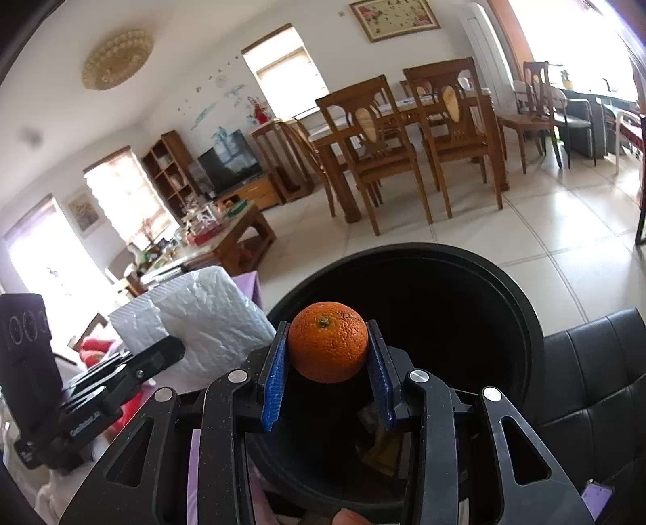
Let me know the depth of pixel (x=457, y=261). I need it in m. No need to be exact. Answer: 0.24 m
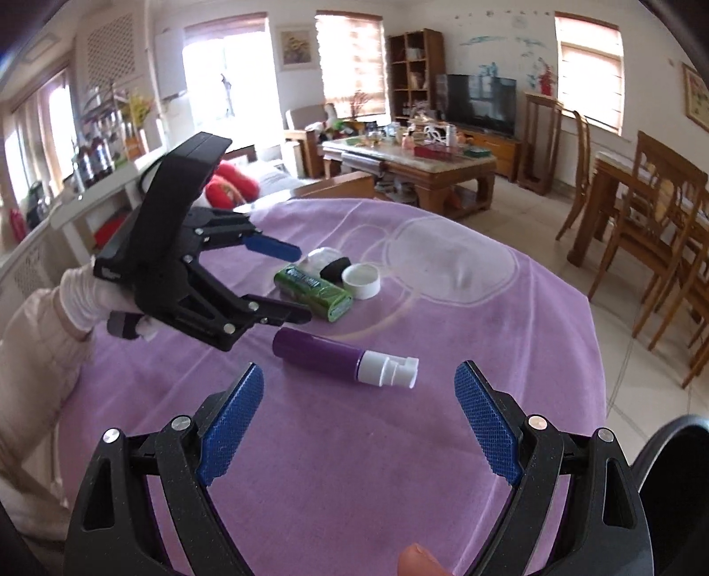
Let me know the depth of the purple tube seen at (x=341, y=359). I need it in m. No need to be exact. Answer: 0.18 m
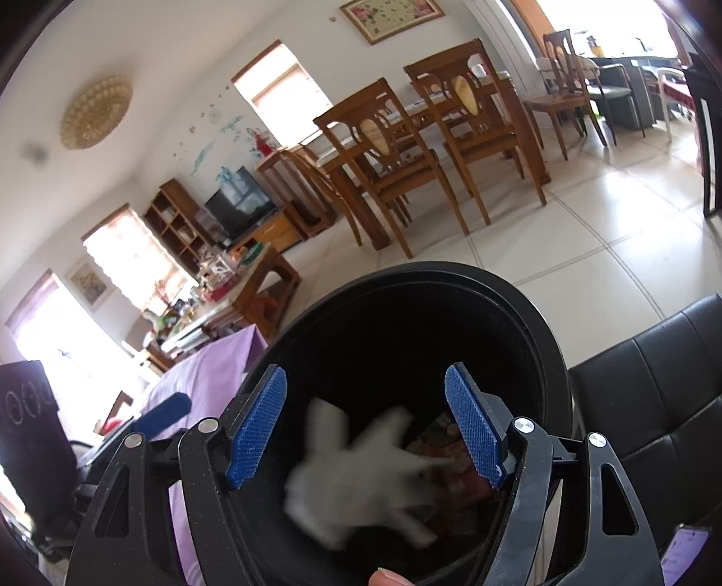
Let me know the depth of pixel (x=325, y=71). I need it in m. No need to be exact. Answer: 2.45 m
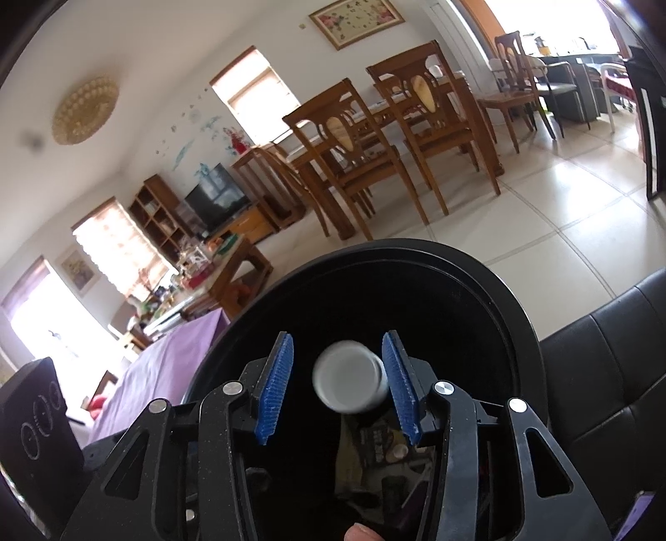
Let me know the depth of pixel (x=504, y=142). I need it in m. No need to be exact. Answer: 1.80 m
